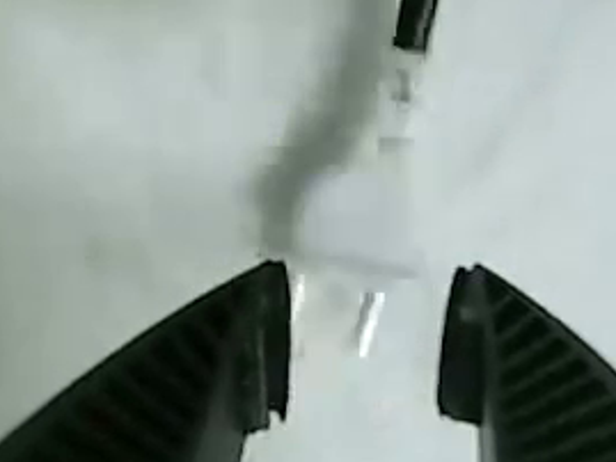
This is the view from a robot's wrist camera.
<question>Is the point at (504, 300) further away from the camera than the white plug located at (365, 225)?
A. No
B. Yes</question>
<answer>A.</answer>
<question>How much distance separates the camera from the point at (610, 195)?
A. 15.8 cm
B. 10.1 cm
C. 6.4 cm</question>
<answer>A.</answer>
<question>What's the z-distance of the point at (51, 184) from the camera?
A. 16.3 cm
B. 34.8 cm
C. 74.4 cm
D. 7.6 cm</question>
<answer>A.</answer>
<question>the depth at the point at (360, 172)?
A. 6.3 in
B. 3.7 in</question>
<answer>A.</answer>
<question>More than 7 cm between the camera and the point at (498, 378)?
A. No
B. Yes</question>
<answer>B.</answer>
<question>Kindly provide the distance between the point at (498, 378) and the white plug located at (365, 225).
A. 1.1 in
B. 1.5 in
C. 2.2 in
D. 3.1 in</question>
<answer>C.</answer>
